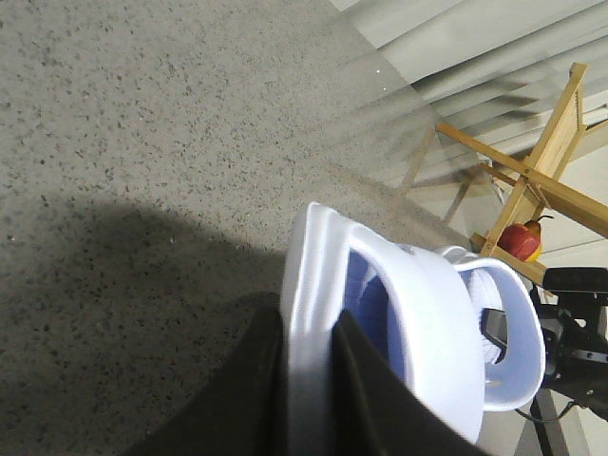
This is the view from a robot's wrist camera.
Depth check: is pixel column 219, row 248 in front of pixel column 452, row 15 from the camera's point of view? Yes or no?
yes
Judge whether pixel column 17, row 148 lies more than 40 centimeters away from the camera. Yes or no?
no
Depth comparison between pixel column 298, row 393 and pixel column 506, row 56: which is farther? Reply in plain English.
Pixel column 506, row 56 is the more distant one.
